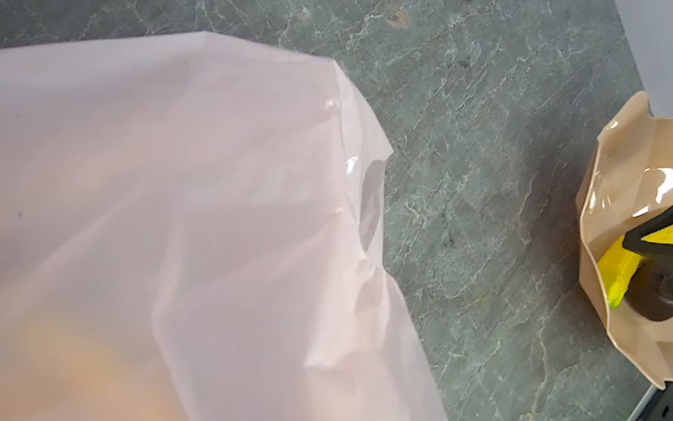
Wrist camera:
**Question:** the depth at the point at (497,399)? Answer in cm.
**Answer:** 37.4

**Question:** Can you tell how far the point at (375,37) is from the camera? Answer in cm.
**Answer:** 38.8

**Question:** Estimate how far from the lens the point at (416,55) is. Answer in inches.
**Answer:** 15.9

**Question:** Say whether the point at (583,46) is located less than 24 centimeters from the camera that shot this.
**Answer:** No.

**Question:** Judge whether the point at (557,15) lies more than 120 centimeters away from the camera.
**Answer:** No.

